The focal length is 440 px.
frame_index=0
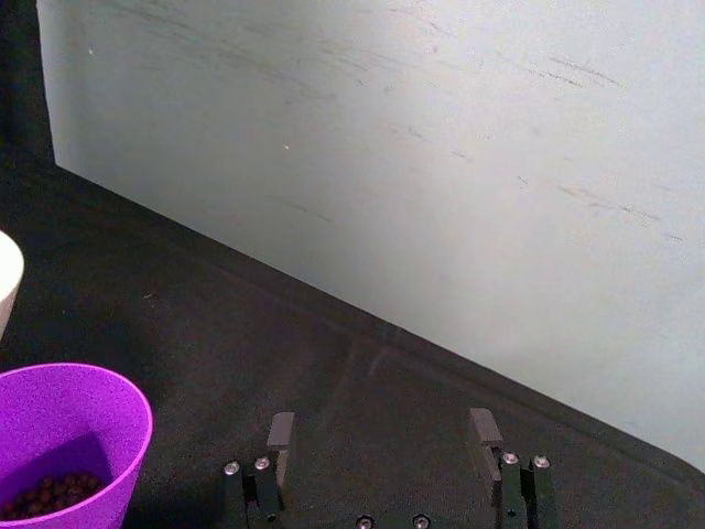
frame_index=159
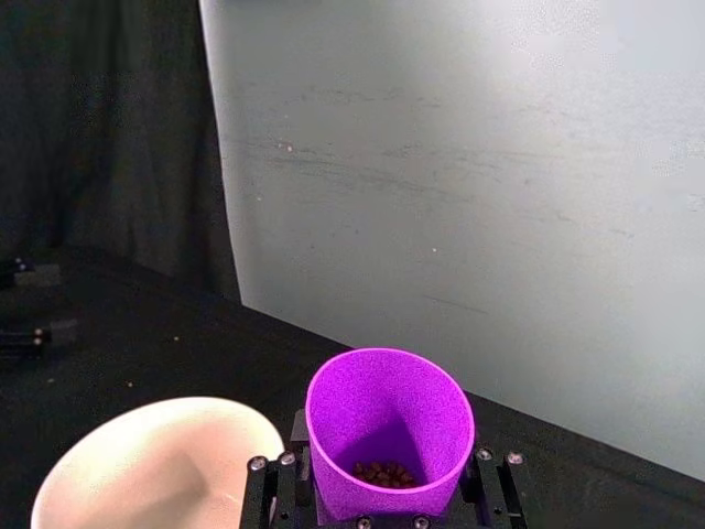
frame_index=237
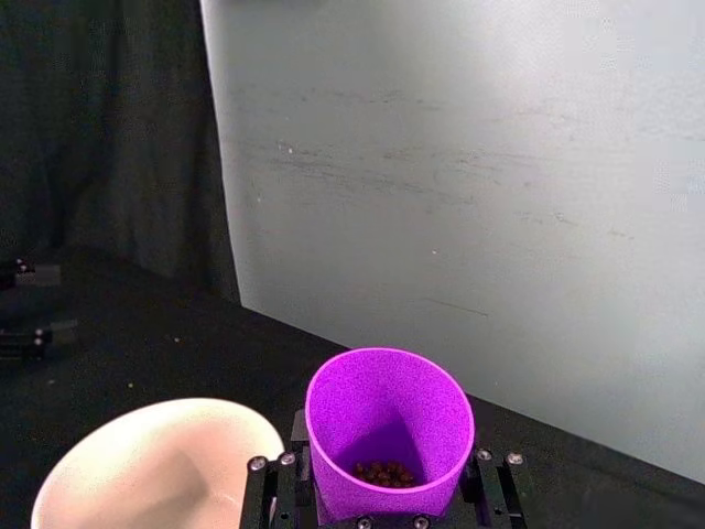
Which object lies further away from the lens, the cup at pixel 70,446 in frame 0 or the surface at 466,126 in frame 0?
the surface at 466,126 in frame 0

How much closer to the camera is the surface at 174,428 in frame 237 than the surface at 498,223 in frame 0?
0.348 m

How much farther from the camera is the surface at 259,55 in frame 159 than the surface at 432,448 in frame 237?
0.680 m

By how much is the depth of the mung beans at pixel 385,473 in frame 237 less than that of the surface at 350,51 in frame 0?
0.467 m

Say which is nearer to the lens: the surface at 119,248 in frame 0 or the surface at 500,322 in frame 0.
the surface at 119,248 in frame 0

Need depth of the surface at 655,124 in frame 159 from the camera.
approximately 0.544 m

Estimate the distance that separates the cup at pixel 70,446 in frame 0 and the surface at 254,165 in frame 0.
approximately 0.618 m

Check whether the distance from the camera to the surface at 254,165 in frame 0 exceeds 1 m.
no

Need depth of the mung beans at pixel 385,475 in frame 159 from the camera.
approximately 0.164 m

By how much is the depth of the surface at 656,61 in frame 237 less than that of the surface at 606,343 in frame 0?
0.142 m

